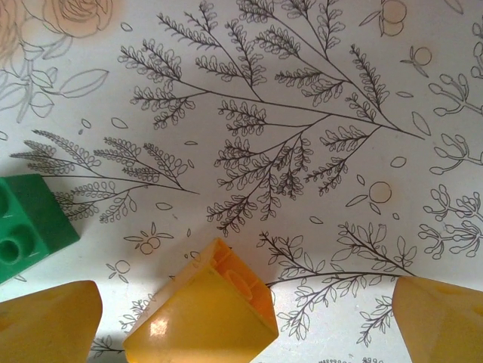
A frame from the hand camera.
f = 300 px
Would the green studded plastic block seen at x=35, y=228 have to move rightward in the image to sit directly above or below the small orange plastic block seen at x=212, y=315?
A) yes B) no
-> A
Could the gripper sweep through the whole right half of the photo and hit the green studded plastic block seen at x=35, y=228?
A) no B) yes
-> A
